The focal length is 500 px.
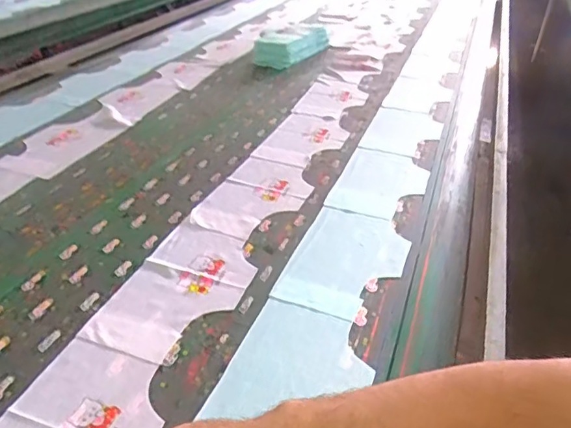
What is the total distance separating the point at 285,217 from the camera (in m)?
0.884

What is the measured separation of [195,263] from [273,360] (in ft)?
0.728

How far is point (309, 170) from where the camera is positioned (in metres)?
1.039

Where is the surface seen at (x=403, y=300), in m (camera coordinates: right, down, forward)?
(0.171, 0.125, 0.723)

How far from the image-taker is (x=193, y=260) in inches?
30.37

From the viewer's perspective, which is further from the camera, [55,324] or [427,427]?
[55,324]

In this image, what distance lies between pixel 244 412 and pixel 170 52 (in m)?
1.558

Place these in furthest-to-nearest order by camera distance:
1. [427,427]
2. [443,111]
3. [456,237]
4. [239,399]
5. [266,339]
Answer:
[443,111] → [456,237] → [266,339] → [239,399] → [427,427]

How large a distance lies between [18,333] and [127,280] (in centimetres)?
15.6

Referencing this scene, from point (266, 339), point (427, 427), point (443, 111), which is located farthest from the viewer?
point (443, 111)

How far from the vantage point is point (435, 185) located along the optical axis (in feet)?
3.256

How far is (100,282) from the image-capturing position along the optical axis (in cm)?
73.0

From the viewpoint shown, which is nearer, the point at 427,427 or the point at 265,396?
the point at 427,427

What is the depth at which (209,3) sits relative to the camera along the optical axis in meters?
2.373

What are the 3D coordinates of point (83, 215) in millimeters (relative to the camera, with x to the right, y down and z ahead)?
(-355, 3, 875)

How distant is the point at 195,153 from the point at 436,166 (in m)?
0.520

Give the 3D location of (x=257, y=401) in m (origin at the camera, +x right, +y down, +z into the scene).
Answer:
(-0.032, 0.214, 0.568)

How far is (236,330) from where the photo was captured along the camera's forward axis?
65.8 cm

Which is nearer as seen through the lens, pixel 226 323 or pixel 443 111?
pixel 226 323

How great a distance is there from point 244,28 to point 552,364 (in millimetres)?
2016

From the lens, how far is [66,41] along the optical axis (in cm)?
235.4

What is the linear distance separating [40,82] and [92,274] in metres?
1.028

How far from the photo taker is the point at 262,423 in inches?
14.25
